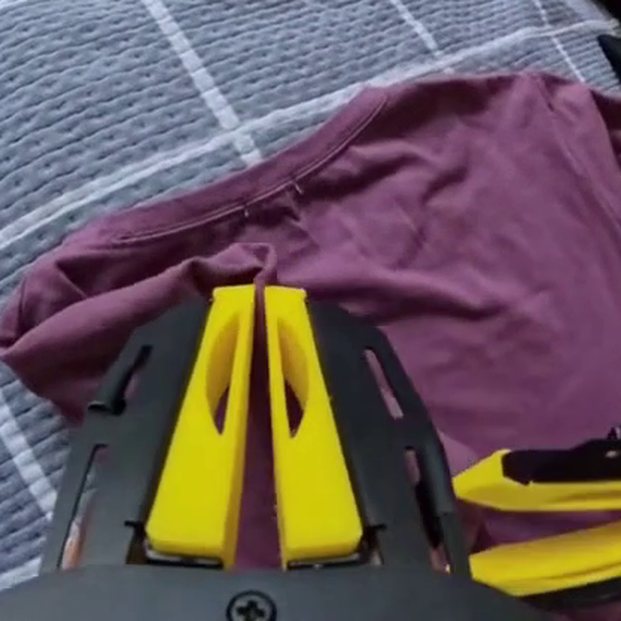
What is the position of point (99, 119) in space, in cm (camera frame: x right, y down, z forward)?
(-11.7, -10.7, 20.0)

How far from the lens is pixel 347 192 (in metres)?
0.244

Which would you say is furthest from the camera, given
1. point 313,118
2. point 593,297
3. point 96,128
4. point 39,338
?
point 593,297

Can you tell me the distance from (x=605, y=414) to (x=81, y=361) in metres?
0.357

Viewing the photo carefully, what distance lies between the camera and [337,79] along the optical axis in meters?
0.258

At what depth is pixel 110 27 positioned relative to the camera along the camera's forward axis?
0.695ft

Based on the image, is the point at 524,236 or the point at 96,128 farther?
the point at 524,236

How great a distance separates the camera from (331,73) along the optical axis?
0.257 m

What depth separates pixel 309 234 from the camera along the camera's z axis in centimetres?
23.3

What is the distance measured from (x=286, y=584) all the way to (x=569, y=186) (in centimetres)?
34.9

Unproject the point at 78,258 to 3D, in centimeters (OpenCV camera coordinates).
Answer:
(-10.3, -2.3, 16.6)

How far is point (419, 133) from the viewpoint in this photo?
10.19 inches

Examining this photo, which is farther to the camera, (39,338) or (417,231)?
(417,231)

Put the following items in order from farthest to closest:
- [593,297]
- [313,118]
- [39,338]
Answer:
[593,297] → [313,118] → [39,338]

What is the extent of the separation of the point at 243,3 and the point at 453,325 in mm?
262

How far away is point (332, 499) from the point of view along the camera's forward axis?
71mm

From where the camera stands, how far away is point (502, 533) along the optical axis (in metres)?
0.234

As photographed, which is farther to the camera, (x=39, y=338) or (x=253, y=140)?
(x=253, y=140)

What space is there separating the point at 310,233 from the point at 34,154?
0.530ft

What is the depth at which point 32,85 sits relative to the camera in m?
0.188

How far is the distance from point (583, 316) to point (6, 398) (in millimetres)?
385

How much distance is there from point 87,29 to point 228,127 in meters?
0.121

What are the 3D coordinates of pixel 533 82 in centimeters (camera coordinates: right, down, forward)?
(19.4, -18.7, 29.6)
